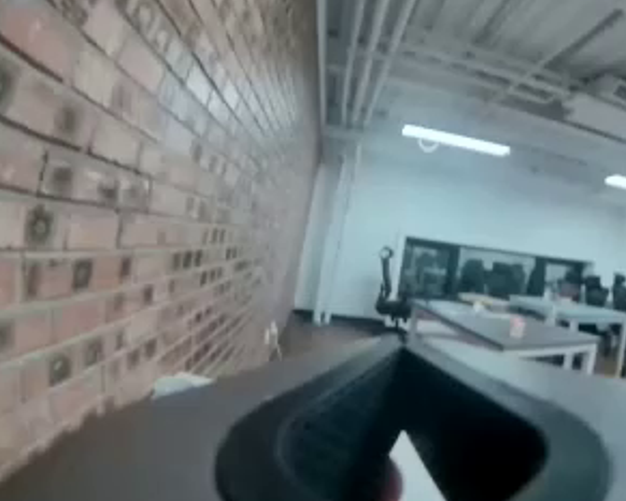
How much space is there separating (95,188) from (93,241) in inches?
2.81

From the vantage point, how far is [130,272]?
517 mm

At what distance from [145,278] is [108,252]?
128 mm

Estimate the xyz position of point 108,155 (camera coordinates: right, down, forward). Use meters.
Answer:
(-0.273, -0.113, 0.394)

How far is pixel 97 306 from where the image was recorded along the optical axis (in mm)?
445

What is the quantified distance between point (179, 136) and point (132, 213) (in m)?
0.17

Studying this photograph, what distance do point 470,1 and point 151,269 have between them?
2.10 m

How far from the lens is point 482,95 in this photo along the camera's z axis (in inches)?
84.11

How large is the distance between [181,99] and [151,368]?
20.35 inches

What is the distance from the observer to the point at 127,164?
1.445 feet

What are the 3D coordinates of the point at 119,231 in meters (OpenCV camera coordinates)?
(-0.288, -0.021, 0.465)

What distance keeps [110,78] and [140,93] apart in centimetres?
7.0

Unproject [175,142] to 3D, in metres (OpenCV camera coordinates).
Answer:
(-0.253, -0.184, 0.555)

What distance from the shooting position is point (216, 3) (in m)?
0.50

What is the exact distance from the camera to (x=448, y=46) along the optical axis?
71.60 inches

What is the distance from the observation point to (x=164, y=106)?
1.582 ft

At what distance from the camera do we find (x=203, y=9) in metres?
0.47

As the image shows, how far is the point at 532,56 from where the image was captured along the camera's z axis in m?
1.70
